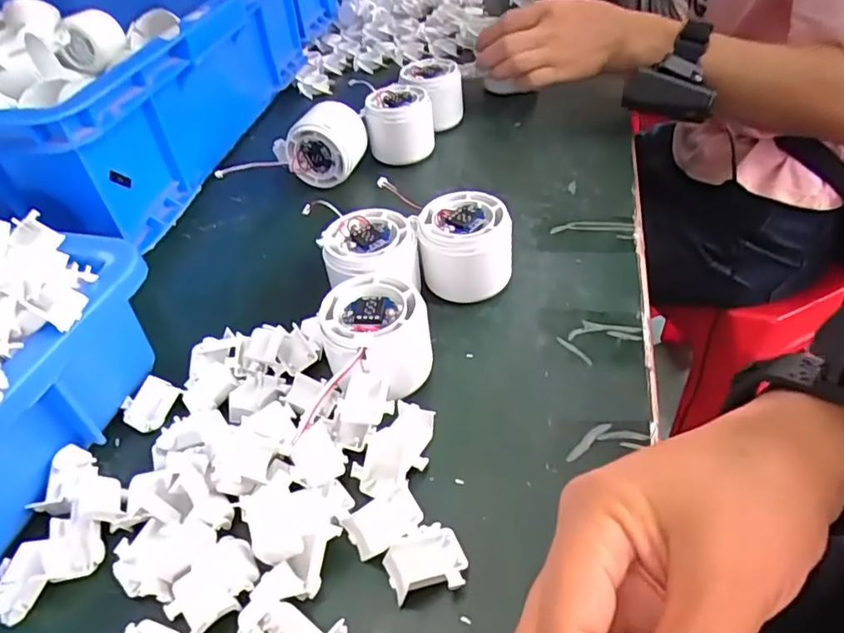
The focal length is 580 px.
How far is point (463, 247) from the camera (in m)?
0.350
